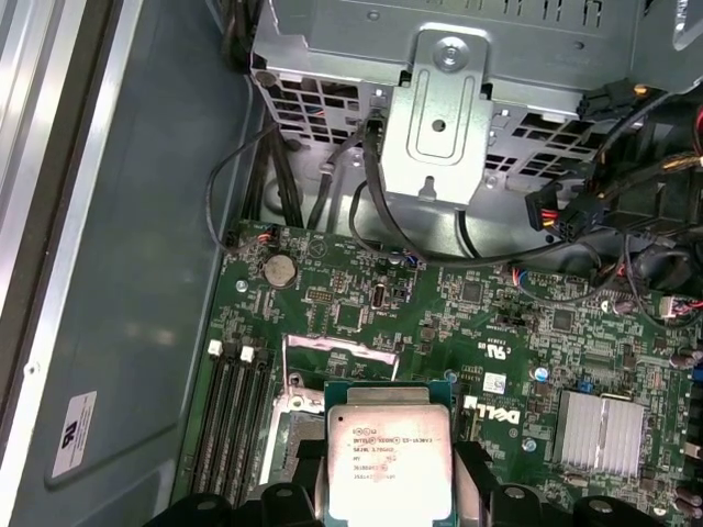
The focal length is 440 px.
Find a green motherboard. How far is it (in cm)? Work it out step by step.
Pixel: (462, 326)
Edges: (201, 359), (688, 398)
Size in the image = √((688 - 201)² + (398 - 359)²) = 489 px
Physical size ≈ 30.1 cm
Distance from the camera = focal length × physical size / size in the image = 440 × 30.1 / 489 = 27.1 cm
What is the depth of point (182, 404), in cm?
26.7
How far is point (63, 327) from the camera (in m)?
0.138
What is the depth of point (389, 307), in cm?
27.6
